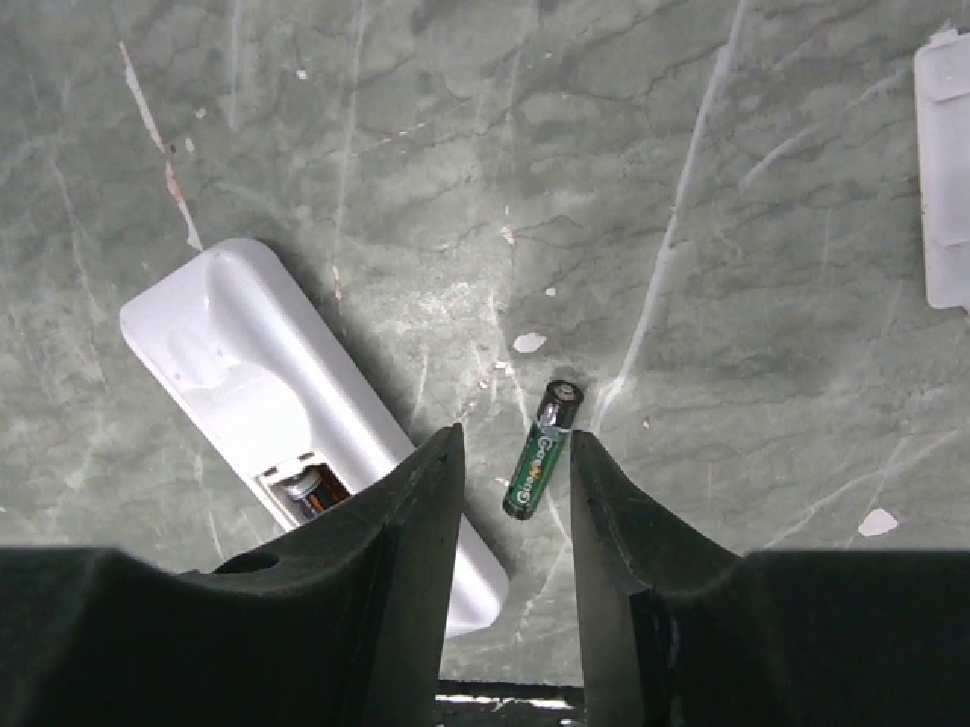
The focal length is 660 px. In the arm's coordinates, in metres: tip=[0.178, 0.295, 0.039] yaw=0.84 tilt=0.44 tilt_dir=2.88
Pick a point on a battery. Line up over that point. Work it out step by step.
Battery: pixel (561, 402)
Spot straight below the gripper: (540, 382)
Gap right in the image ≈ 0.006 m
Gap up in the image ≈ -0.004 m
Image right, in the arm's axes = (cos(yaw), sin(yaw)) = (cos(0.84), sin(0.84)) = (0.667, 0.745)
Image up, in the arm's axes = (-sin(yaw), cos(yaw)) = (-0.745, 0.667)
Move = gap right · image right + gap up · image up = 0.006 · (0.667, 0.745) + (-0.004) · (-0.745, 0.667) = (0.007, 0.002) m
Target = tip + move = (0.178, 0.295) + (0.007, 0.002) = (0.185, 0.297) m
Distance to move = √(0.007² + 0.002²) = 0.007 m
Lined up before moving (within 0.02 m)? 0.007 < 0.02, so yes
